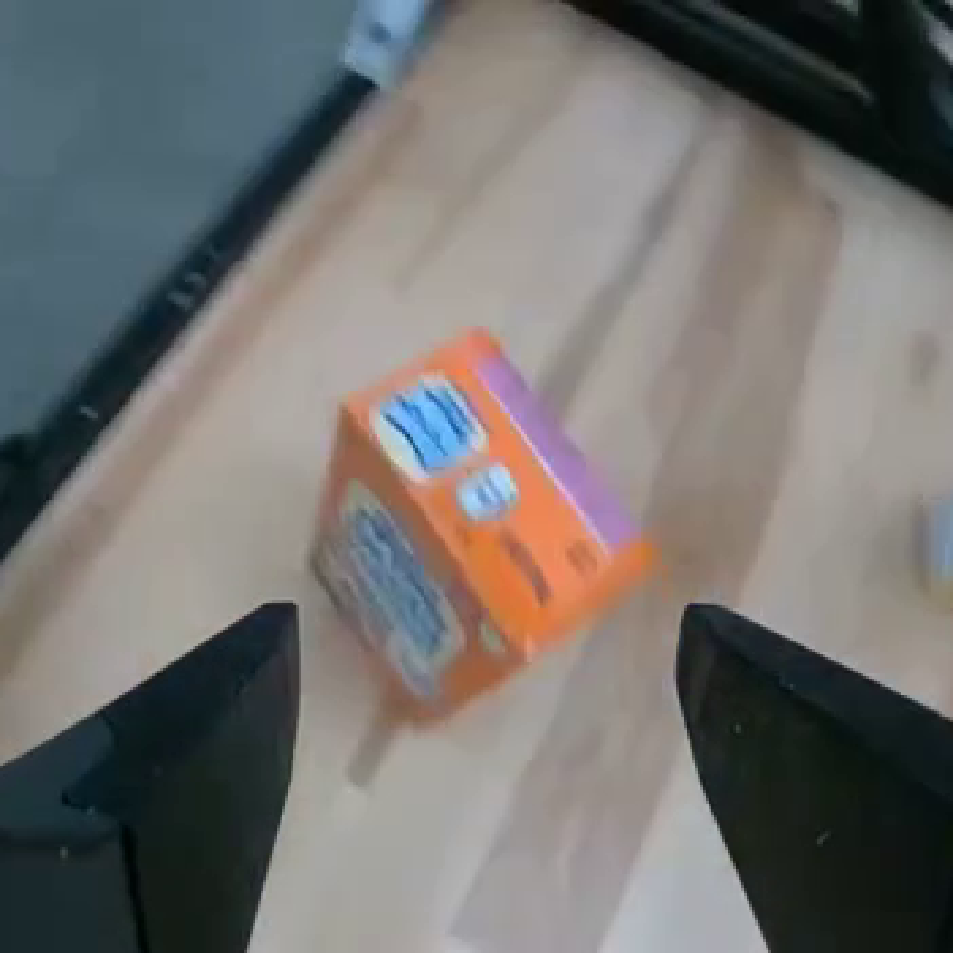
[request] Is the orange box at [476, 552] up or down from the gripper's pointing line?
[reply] Down
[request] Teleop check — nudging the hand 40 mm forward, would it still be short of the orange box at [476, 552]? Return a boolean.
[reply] True
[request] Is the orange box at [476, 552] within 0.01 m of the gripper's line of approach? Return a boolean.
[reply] False
